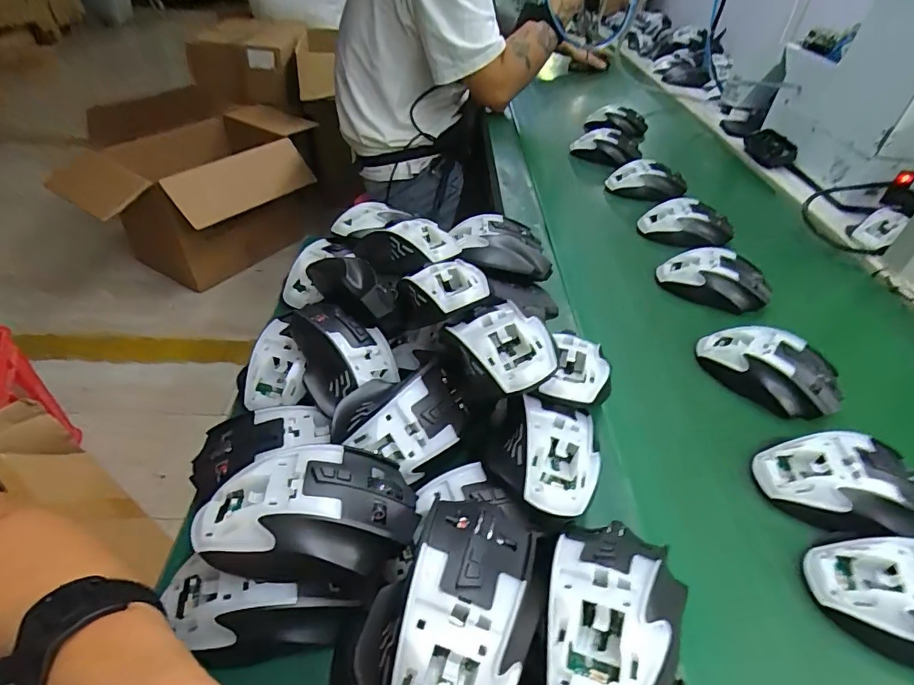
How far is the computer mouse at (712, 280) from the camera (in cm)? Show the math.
Edges: (655, 268), (769, 300)
Physical size ≈ 13.0 cm
Size in pixels = √((769 − 655)² + (300 − 268)²) = 118 px
Focal length ≈ 490 px
Depth = focal length × physical size ÷ size in pixels = 490 × 13.0 ÷ 118 = 54.0 cm
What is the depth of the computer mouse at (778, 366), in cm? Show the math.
Edges: (701, 337), (837, 411)
Physical size ≈ 13.8 cm
Size in pixels = √((837 − 701)² + (411 − 337)²) = 155 px
Depth = focal length × physical size ÷ size in pixels = 490 × 13.8 ÷ 155 = 43.6 cm
